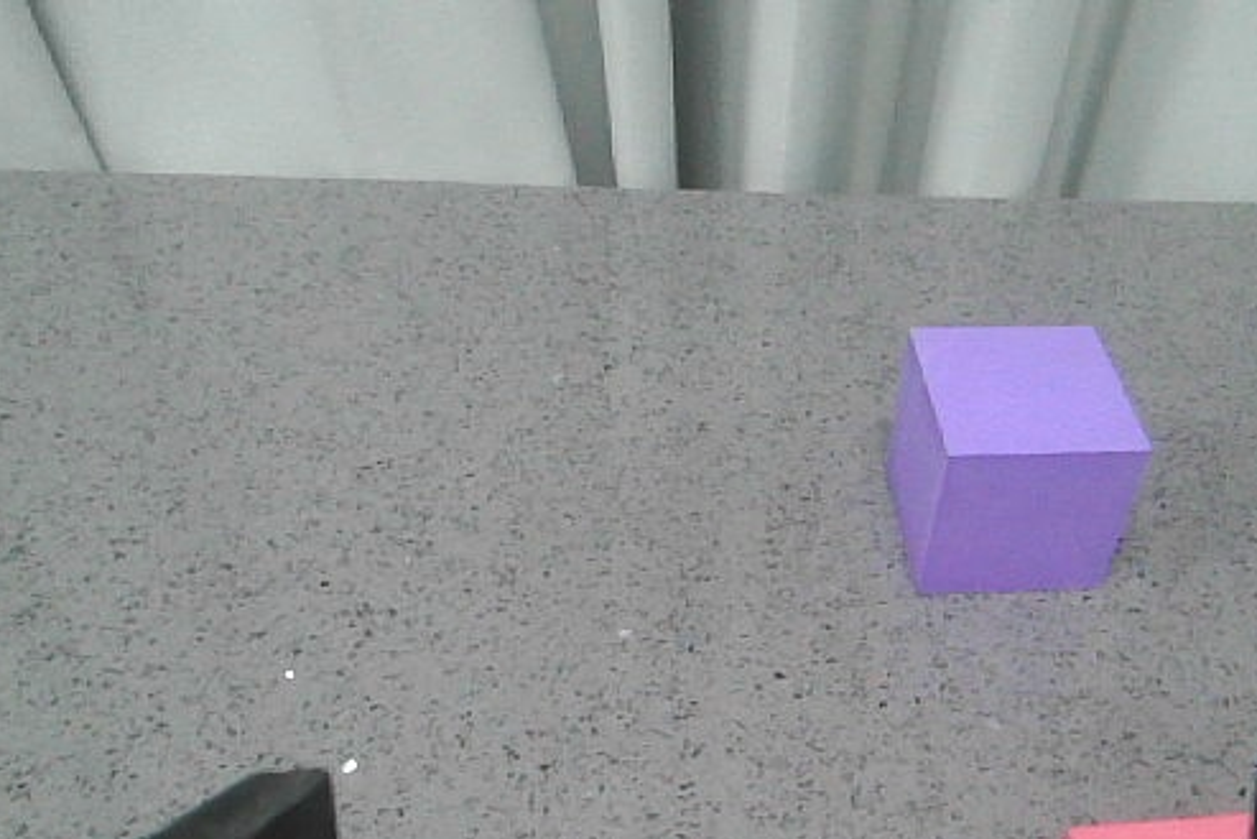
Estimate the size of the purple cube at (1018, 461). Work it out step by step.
True span ≈ 8.2 cm
Edges: (1018, 327), (1018, 587)
Apparent span = 587 − 327 = 260 px
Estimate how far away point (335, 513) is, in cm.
40.5
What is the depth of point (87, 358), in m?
0.450
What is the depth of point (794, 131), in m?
0.556
